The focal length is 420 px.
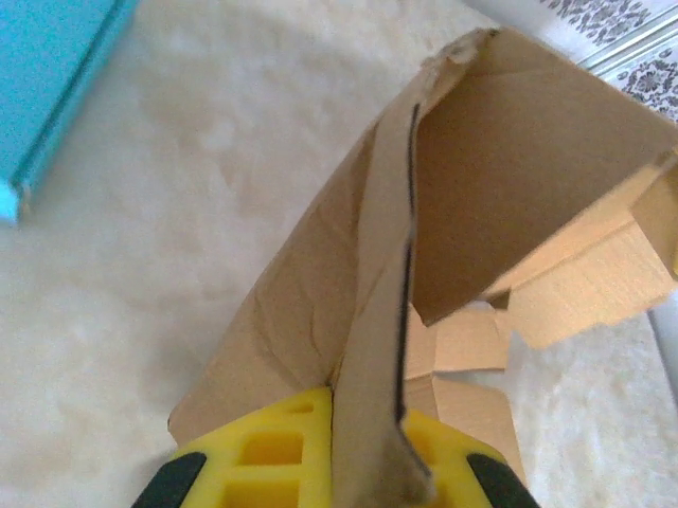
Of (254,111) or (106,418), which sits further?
(254,111)

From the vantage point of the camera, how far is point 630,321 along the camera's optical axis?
52.8 centimetres

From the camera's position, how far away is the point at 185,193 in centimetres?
21.4

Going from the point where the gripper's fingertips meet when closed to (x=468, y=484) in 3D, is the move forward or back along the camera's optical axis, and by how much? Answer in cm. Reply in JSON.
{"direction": "back", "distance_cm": 3.7}

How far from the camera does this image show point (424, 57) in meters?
0.387

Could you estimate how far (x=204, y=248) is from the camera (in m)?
0.213

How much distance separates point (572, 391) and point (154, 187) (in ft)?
1.328

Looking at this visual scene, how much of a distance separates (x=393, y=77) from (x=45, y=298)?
300 millimetres

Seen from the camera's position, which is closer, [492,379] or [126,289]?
[126,289]

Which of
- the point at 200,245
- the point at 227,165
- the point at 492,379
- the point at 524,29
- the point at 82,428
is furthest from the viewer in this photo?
the point at 524,29

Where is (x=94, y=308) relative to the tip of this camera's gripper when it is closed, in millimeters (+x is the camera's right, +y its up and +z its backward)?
(-102, 12, -83)

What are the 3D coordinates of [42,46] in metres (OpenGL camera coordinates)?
(-0.114, 0.083, -0.162)

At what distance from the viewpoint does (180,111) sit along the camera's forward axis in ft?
0.735

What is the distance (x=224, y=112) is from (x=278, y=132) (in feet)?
0.116

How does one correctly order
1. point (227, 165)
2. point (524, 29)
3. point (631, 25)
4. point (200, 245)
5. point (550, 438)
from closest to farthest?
point (200, 245) → point (227, 165) → point (550, 438) → point (524, 29) → point (631, 25)

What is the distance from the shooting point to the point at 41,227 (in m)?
0.172

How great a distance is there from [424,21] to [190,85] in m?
0.278

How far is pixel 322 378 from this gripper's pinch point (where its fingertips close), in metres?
0.010

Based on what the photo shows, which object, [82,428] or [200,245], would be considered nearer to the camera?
[82,428]

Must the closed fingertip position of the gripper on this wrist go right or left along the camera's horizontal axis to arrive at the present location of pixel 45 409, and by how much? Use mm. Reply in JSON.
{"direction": "left", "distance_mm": 111}

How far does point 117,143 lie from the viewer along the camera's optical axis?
20.0cm

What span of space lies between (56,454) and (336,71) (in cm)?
28.3

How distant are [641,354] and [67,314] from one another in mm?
619

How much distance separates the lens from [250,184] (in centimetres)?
23.9

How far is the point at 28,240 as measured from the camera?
6.62 inches

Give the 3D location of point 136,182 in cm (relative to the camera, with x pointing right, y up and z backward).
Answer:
(-9.5, 3.6, -20.0)

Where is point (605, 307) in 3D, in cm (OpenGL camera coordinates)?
(14.3, -2.6, -21.6)
